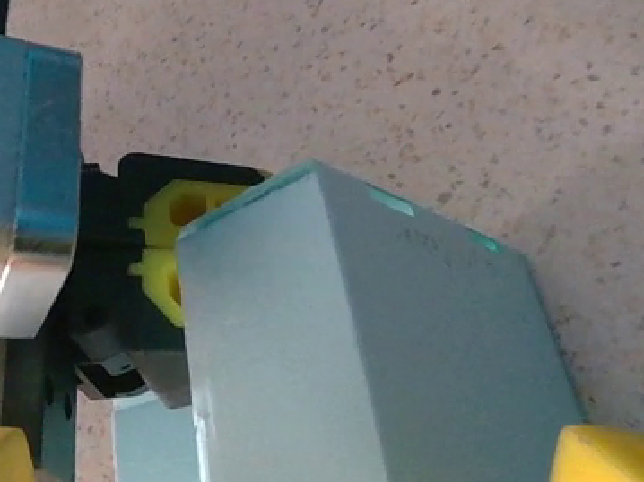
What's the depth to the point at (223, 223)?
=> 0.151 metres
How far is the point at (205, 432) from me, looking through this camera?
=> 0.138 metres
Is distance camera to the point at (363, 454) smaller than 0.08 metres? Answer yes or no.
=> No
How far is the point at (377, 120) from where the picture was taken?
=> 0.260 metres
Can you tell if the point at (92, 461) is closer to the camera than the point at (556, 158)? Answer yes or no.
=> No
Roughly how far is the point at (223, 223) from the point at (377, 120) in the actual scene?
=> 0.124 metres
How far into the scene is the point at (539, 280), counting from the camera?
=> 0.217 metres
Estimate how far the point at (363, 454) lies from the point at (205, 432) in the physical scene.
=> 0.035 metres
